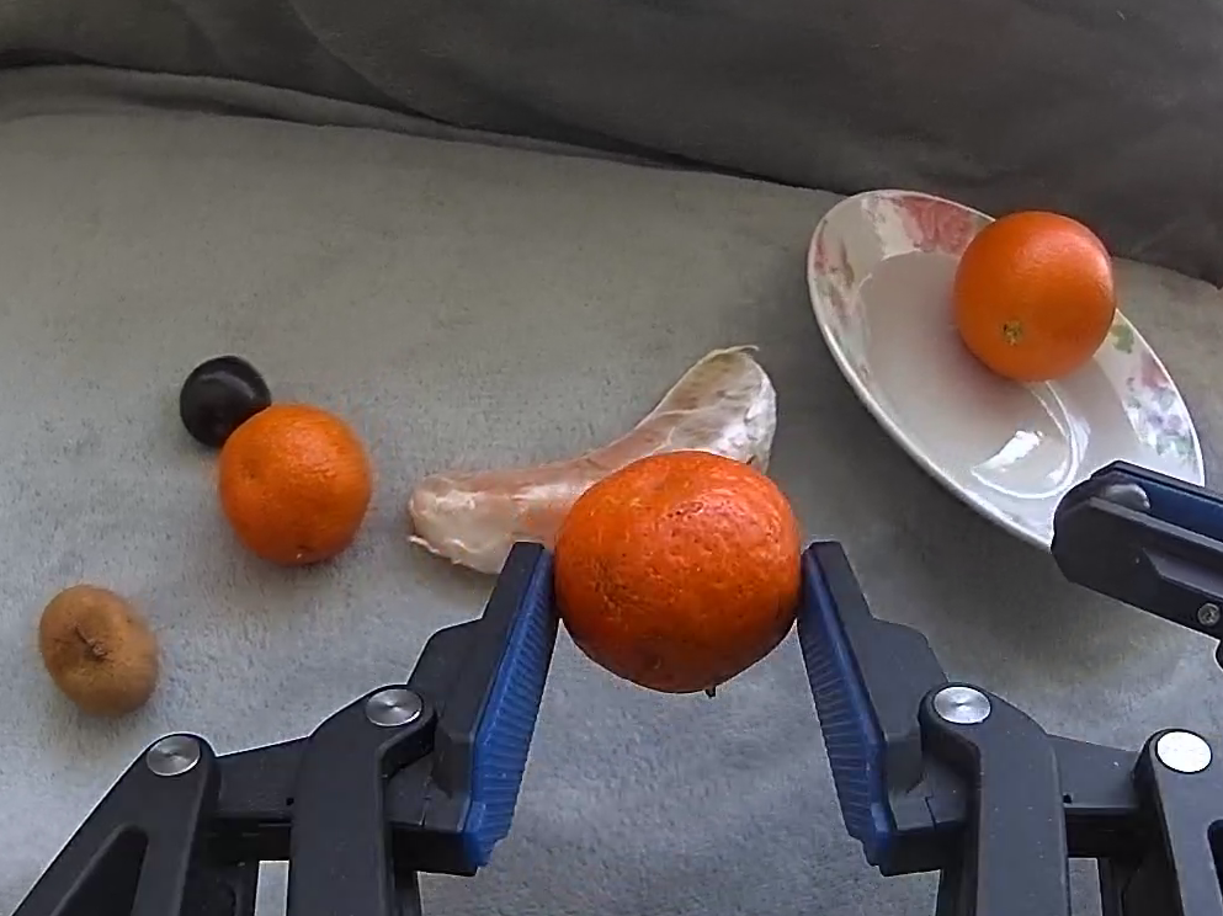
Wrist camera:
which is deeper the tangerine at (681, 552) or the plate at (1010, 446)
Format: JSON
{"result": "plate"}

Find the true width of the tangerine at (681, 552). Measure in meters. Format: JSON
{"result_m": 0.037}

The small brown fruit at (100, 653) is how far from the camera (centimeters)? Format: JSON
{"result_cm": 10.9}

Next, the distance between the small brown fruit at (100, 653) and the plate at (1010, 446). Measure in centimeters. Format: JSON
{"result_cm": 27.7}

